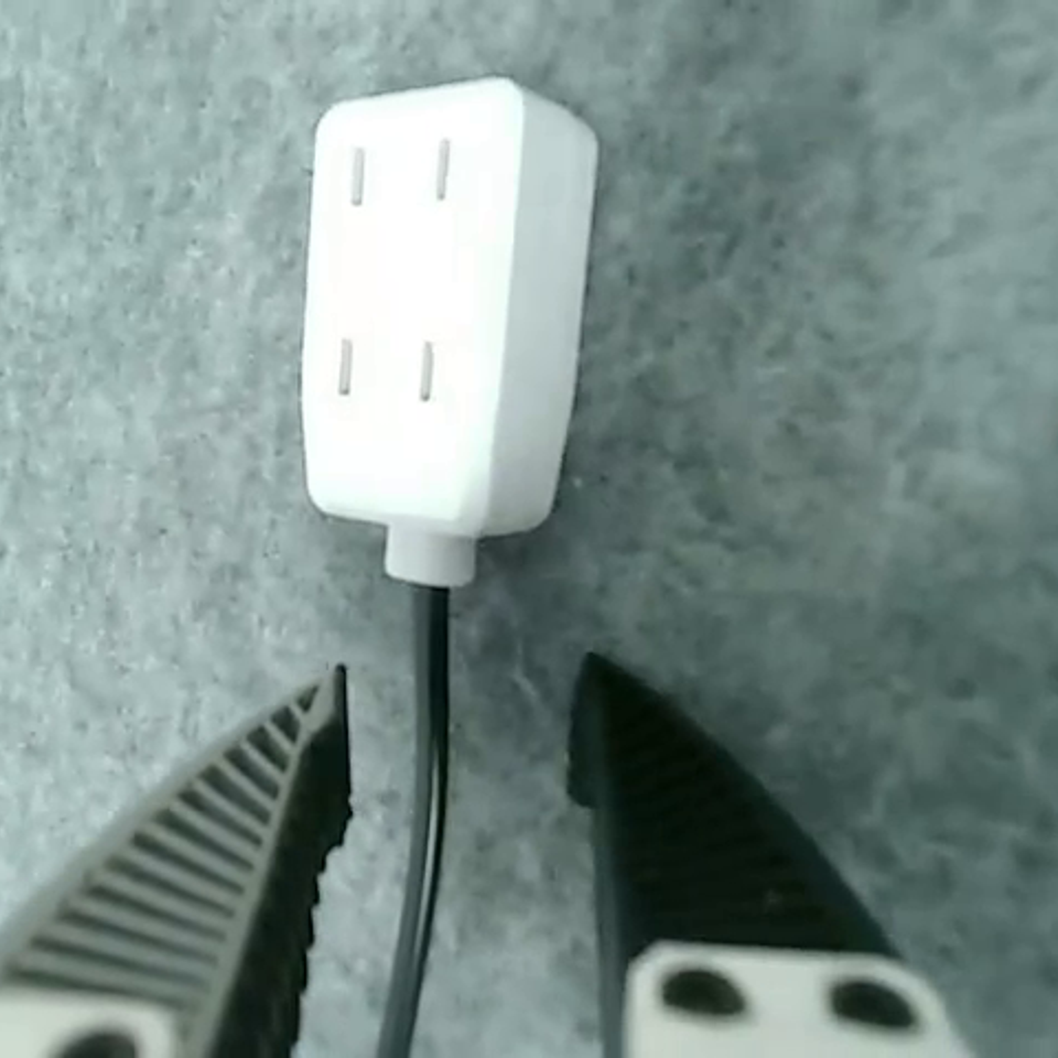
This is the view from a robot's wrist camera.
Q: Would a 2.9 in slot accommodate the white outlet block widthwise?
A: yes
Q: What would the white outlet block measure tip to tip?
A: roughly 2.4 in
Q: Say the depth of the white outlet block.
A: roughly 4.7 in
